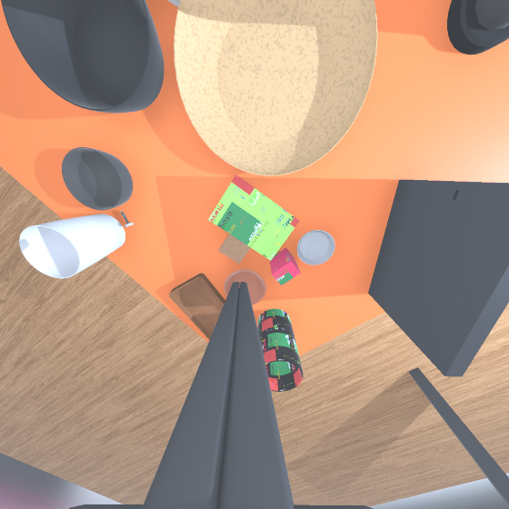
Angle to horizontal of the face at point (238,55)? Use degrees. about 0 degrees
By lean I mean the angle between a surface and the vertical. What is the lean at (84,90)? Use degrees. about 17 degrees
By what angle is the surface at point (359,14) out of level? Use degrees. about 37 degrees
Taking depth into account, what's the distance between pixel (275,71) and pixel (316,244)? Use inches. about 10.4in
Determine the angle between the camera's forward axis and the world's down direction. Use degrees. about 23 degrees
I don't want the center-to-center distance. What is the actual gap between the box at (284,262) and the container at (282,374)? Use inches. about 3.8in
